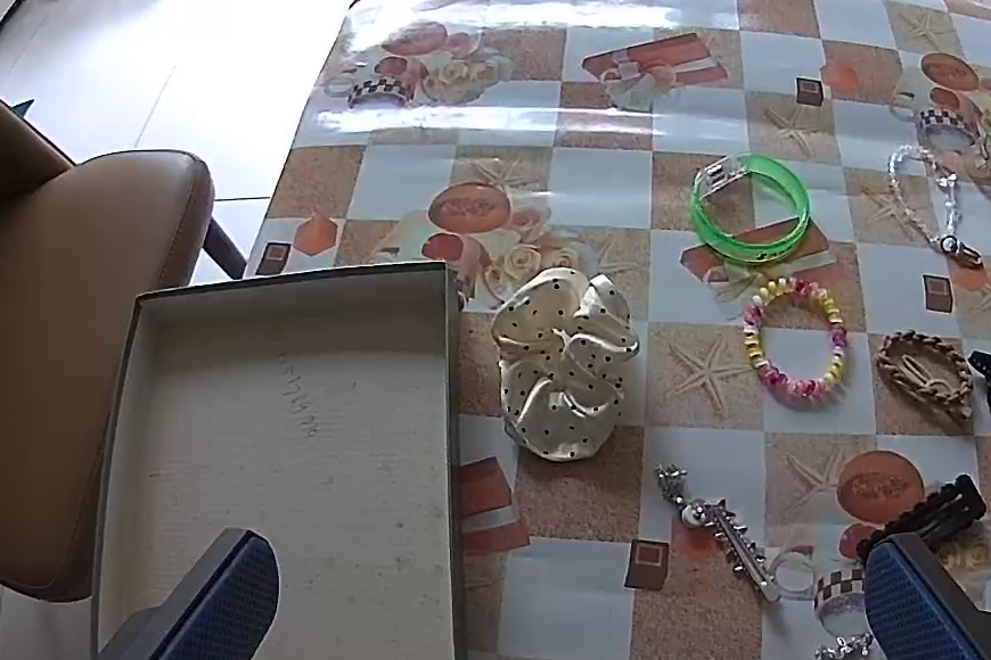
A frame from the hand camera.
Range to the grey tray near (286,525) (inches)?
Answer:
13.9 inches
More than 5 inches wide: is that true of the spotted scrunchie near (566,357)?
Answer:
no
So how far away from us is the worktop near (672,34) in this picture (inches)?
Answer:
19.6 inches
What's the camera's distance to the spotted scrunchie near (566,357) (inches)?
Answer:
14.0 inches
